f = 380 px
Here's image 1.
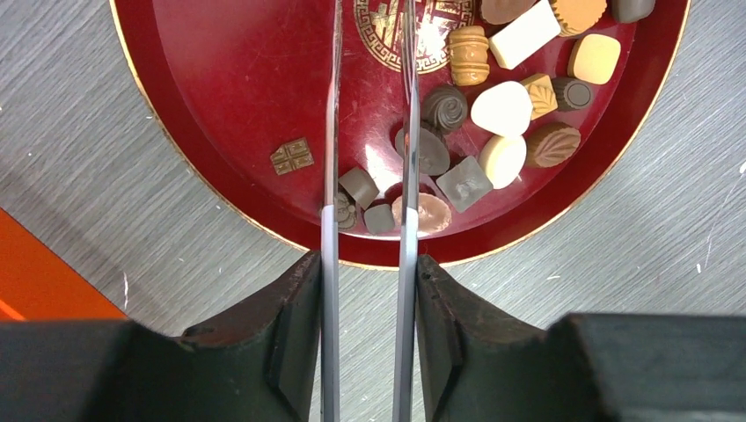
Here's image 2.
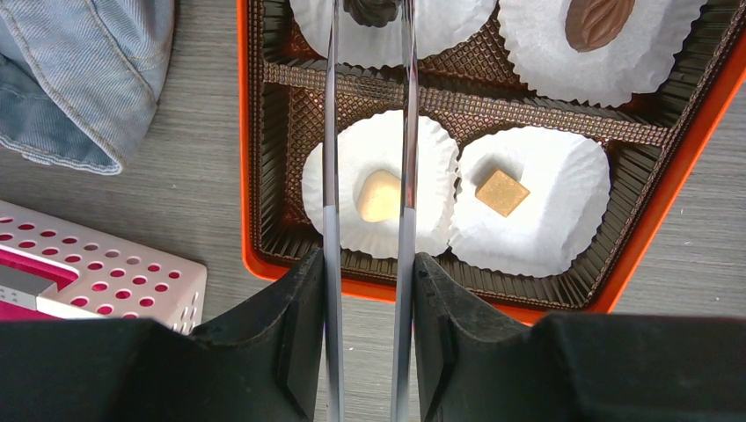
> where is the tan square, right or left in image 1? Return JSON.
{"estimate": "right"}
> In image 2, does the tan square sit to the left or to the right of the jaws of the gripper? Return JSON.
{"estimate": "right"}
